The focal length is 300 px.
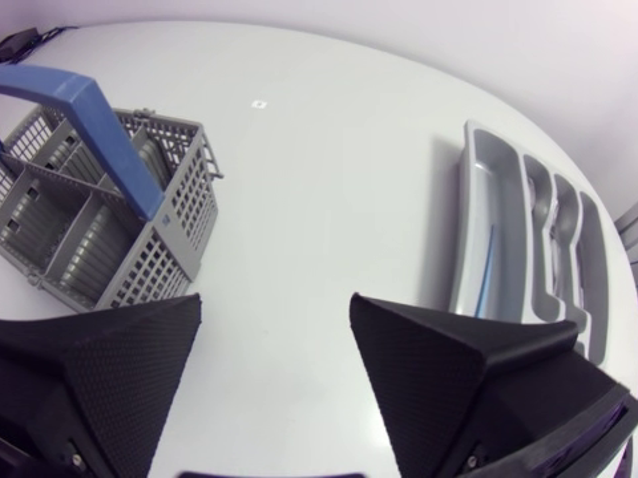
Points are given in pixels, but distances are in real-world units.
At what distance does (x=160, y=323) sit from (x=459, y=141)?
0.449 meters

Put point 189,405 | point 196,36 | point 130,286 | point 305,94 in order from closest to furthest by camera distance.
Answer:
point 130,286 < point 189,405 < point 305,94 < point 196,36

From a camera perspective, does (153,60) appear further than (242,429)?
Yes

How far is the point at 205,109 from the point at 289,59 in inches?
7.25

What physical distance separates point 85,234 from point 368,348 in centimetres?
19.2

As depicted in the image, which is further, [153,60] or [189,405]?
[153,60]

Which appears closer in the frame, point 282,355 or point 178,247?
point 178,247

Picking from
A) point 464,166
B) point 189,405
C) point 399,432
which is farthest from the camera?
point 464,166

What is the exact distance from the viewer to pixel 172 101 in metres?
0.363

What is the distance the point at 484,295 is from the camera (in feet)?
0.955

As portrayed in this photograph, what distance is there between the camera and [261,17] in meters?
0.497

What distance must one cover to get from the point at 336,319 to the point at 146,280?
0.534 ft

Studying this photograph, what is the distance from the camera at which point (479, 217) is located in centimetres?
34.1

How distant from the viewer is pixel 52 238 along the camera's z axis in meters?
0.212

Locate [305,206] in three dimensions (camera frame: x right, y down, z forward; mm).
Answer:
(-14, -34, 311)

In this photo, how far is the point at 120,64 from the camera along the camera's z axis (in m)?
0.404

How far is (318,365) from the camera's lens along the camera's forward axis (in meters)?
0.242

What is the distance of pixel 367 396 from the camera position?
0.772 ft

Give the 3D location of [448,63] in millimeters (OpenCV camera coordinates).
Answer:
(275, -346, 496)

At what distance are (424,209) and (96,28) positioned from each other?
88.3 cm

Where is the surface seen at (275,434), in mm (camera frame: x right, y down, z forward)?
(-30, 163, 210)

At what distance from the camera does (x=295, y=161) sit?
0.338 meters

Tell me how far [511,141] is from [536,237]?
5.16 inches
